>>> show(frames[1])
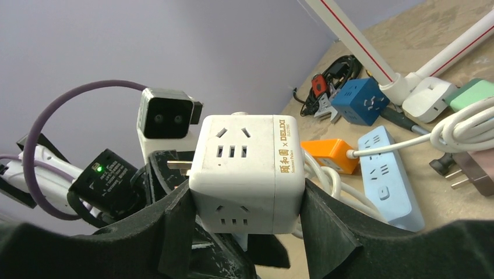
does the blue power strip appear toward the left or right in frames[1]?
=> right
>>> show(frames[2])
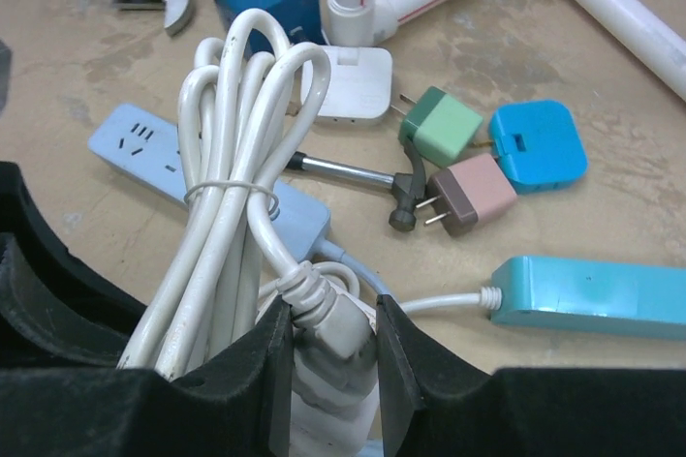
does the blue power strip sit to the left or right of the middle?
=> right
